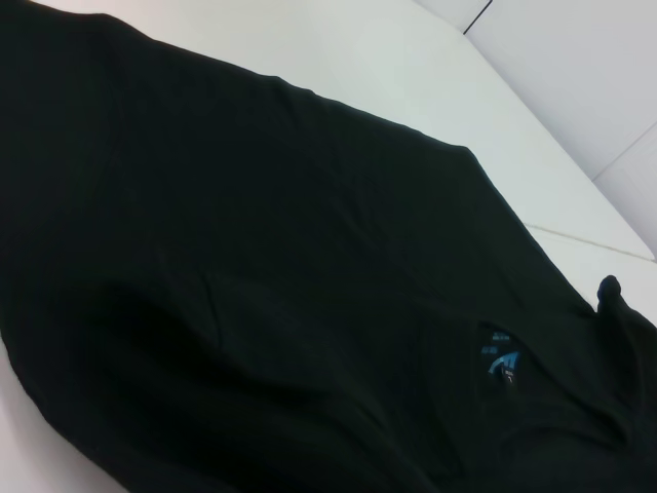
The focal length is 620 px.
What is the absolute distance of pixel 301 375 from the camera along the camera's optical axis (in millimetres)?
280

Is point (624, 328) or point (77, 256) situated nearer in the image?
point (77, 256)

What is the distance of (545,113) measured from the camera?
42.51 inches

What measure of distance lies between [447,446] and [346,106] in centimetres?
33.3

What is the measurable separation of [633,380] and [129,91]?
437mm

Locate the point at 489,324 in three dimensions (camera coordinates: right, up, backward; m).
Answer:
(0.117, -0.051, -0.438)

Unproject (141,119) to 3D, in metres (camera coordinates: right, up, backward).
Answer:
(-0.099, 0.072, -0.345)

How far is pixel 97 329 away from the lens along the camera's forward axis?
0.229m

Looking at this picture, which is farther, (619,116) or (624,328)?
(619,116)

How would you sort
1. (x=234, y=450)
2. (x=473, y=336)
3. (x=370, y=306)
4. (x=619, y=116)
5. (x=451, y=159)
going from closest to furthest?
(x=234, y=450) → (x=370, y=306) → (x=473, y=336) → (x=451, y=159) → (x=619, y=116)

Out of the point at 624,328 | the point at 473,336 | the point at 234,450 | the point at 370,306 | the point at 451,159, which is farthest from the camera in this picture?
the point at 451,159

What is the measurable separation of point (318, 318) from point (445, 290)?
141mm

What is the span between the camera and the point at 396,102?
66.9 centimetres

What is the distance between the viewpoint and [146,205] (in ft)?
0.977

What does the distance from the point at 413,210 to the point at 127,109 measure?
23.9cm

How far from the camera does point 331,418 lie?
27.4 centimetres

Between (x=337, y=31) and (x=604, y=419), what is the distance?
1.601 feet

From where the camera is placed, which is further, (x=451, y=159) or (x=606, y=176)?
(x=606, y=176)

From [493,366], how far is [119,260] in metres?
0.249

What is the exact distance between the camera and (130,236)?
0.273 m

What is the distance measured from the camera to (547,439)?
38.2cm

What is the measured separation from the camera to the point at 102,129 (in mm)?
317

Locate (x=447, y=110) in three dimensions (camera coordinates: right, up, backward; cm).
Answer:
(15.4, 17.2, -76.9)
